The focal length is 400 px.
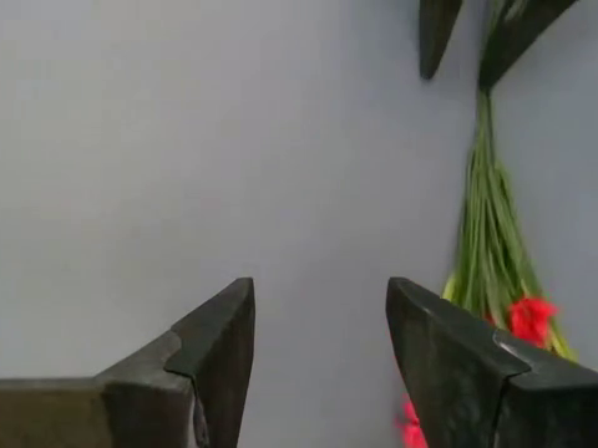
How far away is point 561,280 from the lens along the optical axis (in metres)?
0.25

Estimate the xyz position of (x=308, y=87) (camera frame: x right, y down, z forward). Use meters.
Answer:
(0.005, -0.078, 0.231)

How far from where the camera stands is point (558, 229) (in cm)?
25.8

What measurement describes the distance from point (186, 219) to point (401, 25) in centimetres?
17.4

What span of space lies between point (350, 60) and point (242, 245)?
0.13m

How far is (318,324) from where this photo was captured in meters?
0.22

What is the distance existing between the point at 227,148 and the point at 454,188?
0.14 m

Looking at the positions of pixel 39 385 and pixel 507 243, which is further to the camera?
pixel 507 243

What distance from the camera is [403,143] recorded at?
0.787 feet

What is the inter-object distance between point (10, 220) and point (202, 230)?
92 millimetres

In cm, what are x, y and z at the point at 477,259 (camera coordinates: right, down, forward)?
(10.1, 2.0, 23.1)

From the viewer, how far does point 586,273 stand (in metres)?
0.26

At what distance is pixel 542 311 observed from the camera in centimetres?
21.6

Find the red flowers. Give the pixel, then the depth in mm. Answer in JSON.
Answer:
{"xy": [496, 268], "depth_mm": 232}

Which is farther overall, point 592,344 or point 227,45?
point 592,344

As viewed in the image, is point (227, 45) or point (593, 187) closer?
point (227, 45)

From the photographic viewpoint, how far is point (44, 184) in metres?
0.20

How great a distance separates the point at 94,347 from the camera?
19.2 cm
